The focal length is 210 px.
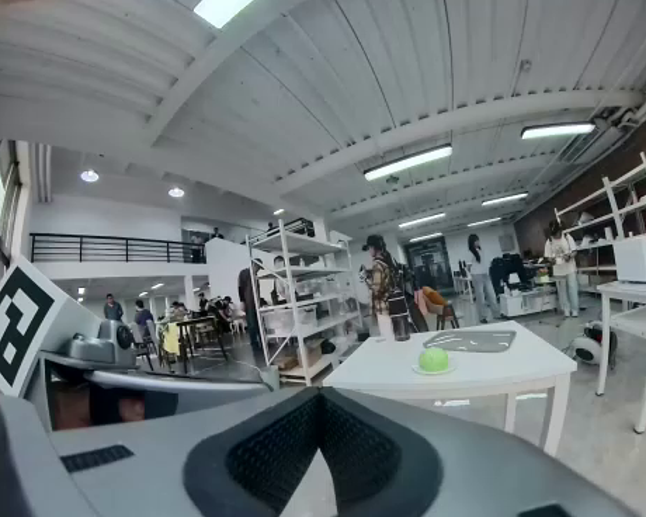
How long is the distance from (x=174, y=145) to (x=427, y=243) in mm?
6027

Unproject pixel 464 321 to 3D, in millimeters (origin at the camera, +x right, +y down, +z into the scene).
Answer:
(2805, 1182, 3619)

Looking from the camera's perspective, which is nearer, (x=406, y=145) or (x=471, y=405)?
(x=471, y=405)

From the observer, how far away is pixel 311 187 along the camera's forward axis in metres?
3.731

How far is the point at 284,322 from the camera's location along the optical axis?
2.488m

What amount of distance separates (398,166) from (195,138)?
2483 mm

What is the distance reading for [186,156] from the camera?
82.61 inches

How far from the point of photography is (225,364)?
2764 millimetres

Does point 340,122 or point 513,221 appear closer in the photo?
point 340,122

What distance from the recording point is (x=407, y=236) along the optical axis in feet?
18.950

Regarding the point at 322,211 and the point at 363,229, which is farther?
the point at 363,229

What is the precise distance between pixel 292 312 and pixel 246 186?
1938 millimetres

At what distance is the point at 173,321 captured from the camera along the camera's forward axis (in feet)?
8.482

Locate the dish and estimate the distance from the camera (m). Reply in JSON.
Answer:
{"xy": [472, 339], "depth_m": 0.768}

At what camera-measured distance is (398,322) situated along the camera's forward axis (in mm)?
1011

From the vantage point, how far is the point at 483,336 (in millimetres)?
757

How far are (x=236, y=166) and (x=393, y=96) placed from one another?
2117 mm

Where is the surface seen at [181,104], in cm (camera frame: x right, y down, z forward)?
(-111.0, -125.8, 133.6)

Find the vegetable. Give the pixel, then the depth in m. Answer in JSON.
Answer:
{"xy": [436, 361], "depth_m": 0.576}
